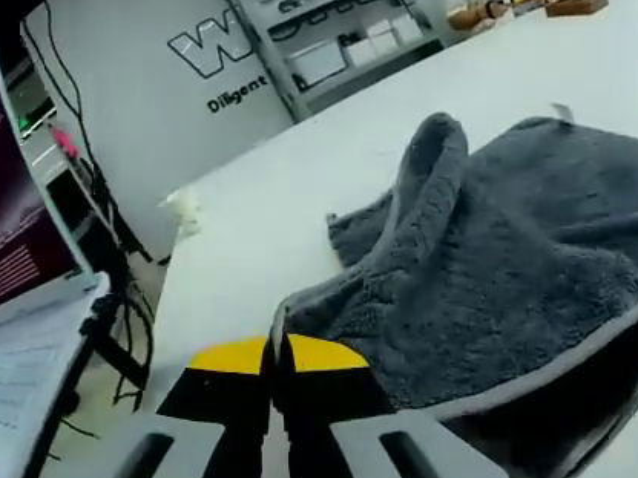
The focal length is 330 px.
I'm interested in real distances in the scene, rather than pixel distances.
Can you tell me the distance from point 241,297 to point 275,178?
368mm

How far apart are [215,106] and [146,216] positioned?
1.102 m

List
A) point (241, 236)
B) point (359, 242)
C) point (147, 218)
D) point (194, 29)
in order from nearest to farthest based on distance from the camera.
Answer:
point (359, 242) → point (241, 236) → point (194, 29) → point (147, 218)

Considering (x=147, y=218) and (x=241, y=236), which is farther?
(x=147, y=218)

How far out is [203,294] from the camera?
0.414 meters

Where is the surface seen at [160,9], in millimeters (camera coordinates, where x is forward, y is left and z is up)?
(1905, 1238, 1834)

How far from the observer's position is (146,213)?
245.1cm

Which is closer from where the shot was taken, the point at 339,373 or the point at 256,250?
the point at 339,373

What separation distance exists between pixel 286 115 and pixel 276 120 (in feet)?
0.292

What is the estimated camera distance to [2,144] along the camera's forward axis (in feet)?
0.499

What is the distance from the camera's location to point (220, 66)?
2.265 metres

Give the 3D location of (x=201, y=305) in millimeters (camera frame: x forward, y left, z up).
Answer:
(392, 147, -89)

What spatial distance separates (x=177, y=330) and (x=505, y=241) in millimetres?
366

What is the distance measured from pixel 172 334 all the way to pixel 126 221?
2493mm

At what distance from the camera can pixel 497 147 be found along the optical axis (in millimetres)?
338

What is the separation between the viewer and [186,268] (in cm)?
50.3

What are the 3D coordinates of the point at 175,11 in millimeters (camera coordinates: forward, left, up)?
(1959, 1115, 1825)

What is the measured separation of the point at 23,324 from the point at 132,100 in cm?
252.5

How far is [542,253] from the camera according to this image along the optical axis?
0.627ft

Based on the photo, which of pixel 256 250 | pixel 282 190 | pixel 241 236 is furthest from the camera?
pixel 282 190

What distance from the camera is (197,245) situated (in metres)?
0.564

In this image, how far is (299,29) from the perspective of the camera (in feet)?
7.636
